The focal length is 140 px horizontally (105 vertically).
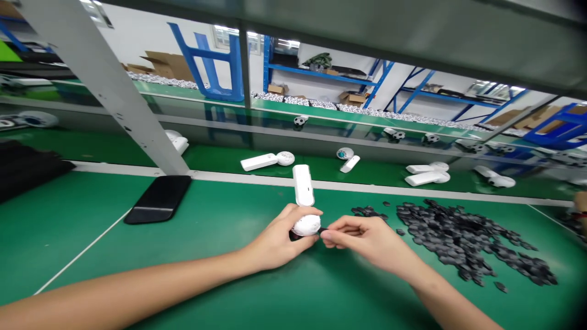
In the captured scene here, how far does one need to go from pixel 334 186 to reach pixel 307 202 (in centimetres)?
23.6

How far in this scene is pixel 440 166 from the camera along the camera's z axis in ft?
1.94

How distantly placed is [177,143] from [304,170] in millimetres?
435

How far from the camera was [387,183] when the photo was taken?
21.07 inches

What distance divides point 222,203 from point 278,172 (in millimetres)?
220

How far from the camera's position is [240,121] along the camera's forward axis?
1.05 meters

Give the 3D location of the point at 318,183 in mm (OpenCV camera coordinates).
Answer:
(74, 79, 490)

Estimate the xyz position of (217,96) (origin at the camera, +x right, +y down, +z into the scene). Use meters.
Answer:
(-0.559, -0.645, 0.991)

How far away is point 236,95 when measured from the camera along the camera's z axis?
964mm

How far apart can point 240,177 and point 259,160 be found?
0.300 feet

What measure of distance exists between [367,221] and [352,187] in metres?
0.27

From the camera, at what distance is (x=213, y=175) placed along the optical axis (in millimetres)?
391

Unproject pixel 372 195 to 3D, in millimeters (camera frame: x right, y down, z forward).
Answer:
(236, 122, 447)

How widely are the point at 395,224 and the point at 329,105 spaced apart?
7.630 feet

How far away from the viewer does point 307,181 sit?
28.2 centimetres

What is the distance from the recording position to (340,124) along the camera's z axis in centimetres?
271.3

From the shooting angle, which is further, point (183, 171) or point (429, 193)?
point (429, 193)

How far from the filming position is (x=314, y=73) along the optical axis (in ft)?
7.15

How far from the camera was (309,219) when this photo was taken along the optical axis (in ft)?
0.83
